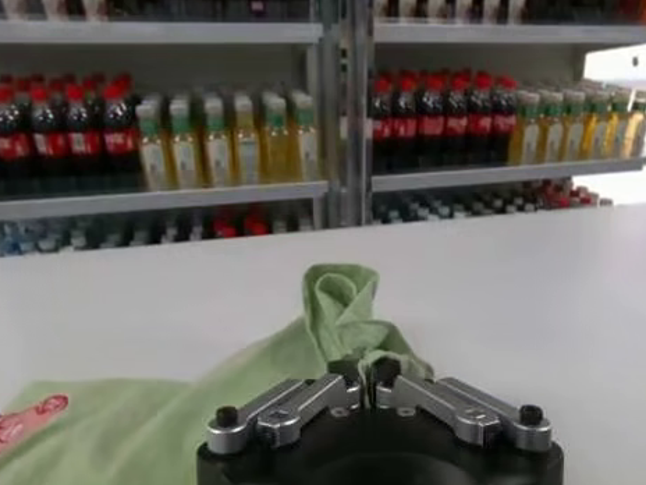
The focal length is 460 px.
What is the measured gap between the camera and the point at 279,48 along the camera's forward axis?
1385mm

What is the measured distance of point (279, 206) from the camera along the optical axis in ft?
4.559

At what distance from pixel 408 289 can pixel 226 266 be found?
0.213m

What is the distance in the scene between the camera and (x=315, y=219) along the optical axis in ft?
4.524

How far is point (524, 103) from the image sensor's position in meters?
1.235

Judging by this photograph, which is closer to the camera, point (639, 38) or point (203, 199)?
point (203, 199)

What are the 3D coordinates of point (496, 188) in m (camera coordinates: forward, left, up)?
(1.543, -0.593, 0.183)

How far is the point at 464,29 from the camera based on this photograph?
1.116m

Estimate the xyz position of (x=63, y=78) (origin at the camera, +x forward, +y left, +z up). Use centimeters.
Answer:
(118.6, 66.0, 41.5)

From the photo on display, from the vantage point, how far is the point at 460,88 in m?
1.187

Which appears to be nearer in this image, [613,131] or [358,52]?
[358,52]

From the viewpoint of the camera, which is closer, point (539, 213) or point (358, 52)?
point (539, 213)

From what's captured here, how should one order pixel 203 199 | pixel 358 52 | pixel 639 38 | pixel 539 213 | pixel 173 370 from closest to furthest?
pixel 173 370 → pixel 539 213 → pixel 358 52 → pixel 203 199 → pixel 639 38

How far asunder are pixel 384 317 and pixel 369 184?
67.9 cm

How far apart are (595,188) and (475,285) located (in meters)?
1.878

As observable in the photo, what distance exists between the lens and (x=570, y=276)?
1.666ft

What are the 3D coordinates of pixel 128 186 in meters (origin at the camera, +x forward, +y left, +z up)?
(1.094, 0.457, 0.132)

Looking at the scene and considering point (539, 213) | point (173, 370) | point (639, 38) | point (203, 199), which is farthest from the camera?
point (639, 38)

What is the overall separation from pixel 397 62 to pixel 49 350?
52.13 inches

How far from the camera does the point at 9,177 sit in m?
1.040

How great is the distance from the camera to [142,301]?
0.471 metres

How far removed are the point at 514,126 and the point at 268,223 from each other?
0.745 meters

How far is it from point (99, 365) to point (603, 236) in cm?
62.8
